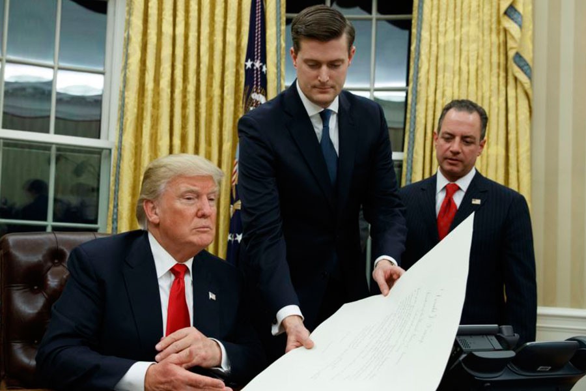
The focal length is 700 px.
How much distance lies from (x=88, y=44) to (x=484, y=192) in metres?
2.77

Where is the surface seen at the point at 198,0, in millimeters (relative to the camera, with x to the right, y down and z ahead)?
(-572, -1177, 4219)

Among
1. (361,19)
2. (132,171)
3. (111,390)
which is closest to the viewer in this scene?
(111,390)

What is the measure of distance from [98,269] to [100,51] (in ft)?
9.32

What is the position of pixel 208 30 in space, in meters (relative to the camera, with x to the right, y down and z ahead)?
(-0.51, -0.99, 4.21)

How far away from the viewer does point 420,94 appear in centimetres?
427

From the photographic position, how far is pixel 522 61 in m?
4.18

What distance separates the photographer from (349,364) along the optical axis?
4.23 feet

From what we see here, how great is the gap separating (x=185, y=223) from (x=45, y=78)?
8.94 ft

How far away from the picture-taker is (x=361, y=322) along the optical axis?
4.87 feet

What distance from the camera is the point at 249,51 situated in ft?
13.6

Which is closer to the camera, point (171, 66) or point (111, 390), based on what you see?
point (111, 390)

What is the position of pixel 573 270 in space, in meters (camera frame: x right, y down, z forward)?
(1.70, 0.45, 4.22)

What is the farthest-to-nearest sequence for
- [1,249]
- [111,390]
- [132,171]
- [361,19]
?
[361,19] → [132,171] → [1,249] → [111,390]

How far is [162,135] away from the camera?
13.4 feet

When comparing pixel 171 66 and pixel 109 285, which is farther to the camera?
pixel 171 66

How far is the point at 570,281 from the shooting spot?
13.9ft

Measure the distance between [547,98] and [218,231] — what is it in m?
2.17

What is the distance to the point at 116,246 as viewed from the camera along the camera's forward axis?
1980 millimetres

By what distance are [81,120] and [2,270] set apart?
7.29 feet

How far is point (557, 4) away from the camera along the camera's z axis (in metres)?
4.33

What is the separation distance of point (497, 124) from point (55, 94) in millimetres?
2703

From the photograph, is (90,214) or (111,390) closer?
(111,390)
